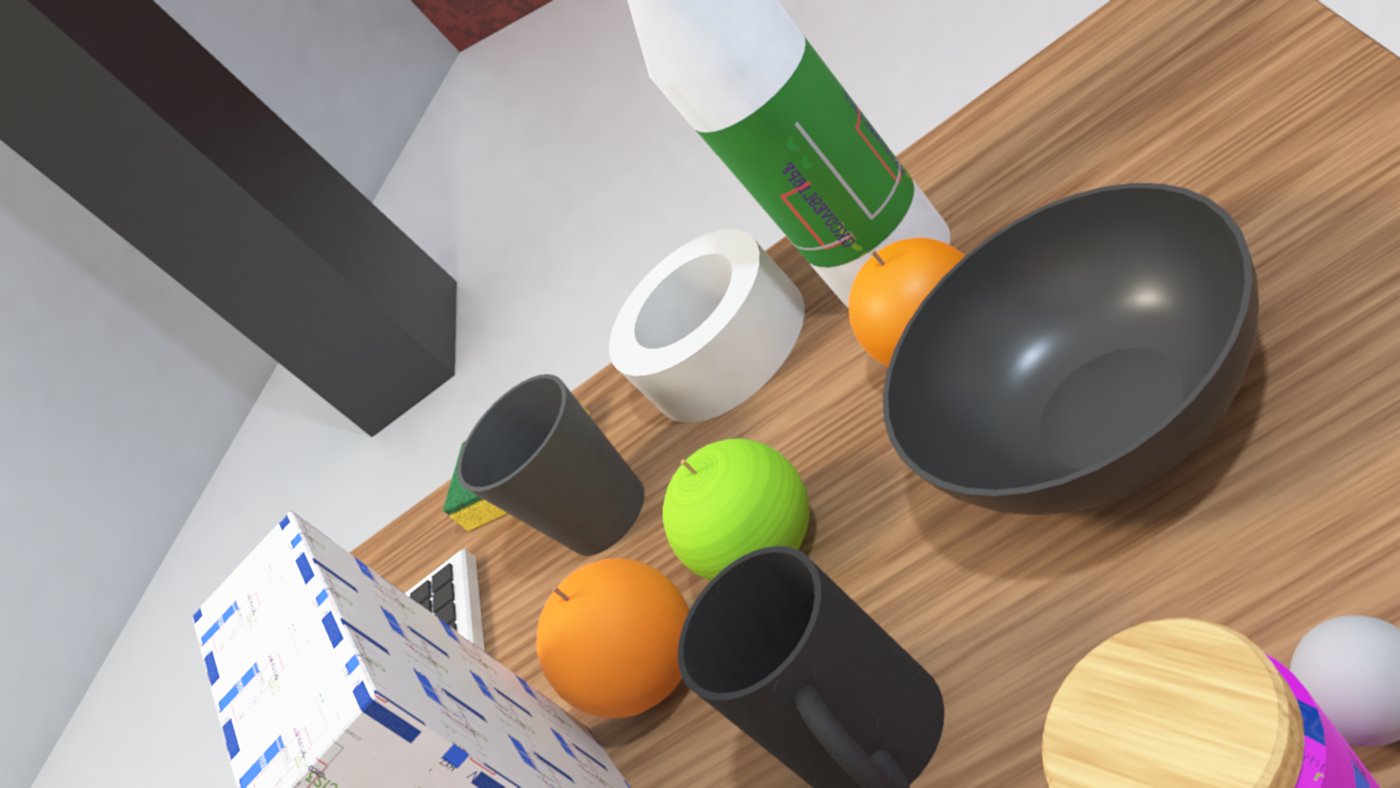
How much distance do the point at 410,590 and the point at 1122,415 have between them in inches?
19.11

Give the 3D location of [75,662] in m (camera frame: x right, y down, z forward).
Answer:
(-1.330, 0.572, 2.911)

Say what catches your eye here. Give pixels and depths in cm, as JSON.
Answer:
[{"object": "mug", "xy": [814, 676], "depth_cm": 52.6}, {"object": "bowl", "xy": [1076, 351], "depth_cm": 65.8}]

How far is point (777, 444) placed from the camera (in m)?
0.770

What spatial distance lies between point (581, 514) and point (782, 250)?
0.763 ft

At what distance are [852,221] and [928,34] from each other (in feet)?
5.853

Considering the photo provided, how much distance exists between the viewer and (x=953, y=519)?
648 mm

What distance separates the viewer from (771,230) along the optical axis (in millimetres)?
2331

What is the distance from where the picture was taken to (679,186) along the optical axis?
8.711 feet

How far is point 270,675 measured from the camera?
0.525 meters

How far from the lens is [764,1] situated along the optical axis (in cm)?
68.9

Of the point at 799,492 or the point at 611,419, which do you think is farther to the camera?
the point at 611,419

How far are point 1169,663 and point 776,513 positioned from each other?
0.297 meters

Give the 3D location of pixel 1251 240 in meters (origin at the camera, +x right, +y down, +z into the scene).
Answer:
(0.258, -0.072, 0.640)

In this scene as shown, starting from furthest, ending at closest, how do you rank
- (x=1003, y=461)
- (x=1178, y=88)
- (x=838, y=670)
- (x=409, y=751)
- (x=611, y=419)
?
(x=611, y=419) → (x=1178, y=88) → (x=1003, y=461) → (x=838, y=670) → (x=409, y=751)

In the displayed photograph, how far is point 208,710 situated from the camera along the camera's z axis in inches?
99.18

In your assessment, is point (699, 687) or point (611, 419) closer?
point (699, 687)

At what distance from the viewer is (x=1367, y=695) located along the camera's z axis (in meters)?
0.434
